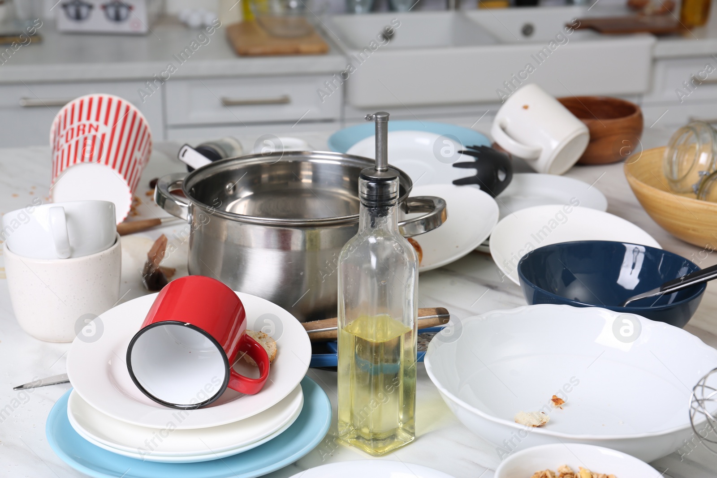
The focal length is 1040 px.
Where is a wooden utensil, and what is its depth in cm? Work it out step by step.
Position in the image: (330, 324)
Opposite edges: (308, 331), (450, 315)
Size in the image = √((450 - 308)² + (331 - 315)²) = 143 px
Actual size ≈ 13.3 cm
Distance = focal length · actual size / size in the image = 1040 · 13.3 / 143 = 96.7 cm
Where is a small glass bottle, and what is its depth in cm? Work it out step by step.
Position in the image: (378, 318)
Opposite edges: (378, 453), (381, 112)
Size in the image = √((381 - 378)² + (453 - 112)²) = 341 px
Actual size ≈ 28.1 cm
Distance = focal length · actual size / size in the image = 1040 · 28.1 / 341 = 85.7 cm
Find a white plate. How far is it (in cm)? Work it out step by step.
Position in the image: (140, 411)
Opposite edges: (67, 374), (308, 361)
Size in the image = √((308 - 67)² + (374 - 361)²) = 241 px
Actual size ≈ 20.8 cm
Distance = focal length · actual size / size in the image = 1040 · 20.8 / 241 = 89.8 cm
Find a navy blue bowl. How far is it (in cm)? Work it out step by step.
Position in the image: (609, 278)
Opposite edges: (518, 266), (704, 291)
Size in the image = √((704 - 518)² + (291 - 266)²) = 188 px
Actual size ≈ 19.6 cm
Distance = focal length · actual size / size in the image = 1040 · 19.6 / 188 = 108.4 cm
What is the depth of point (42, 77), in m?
2.08
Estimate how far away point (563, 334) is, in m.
0.98
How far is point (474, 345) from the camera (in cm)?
95.7
